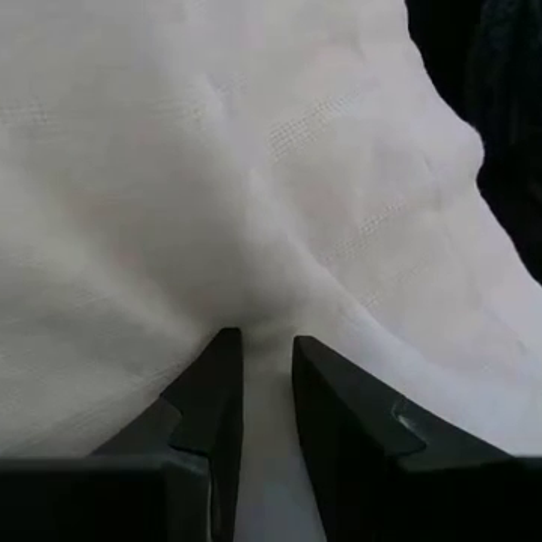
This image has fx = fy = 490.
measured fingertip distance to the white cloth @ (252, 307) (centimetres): 1.2
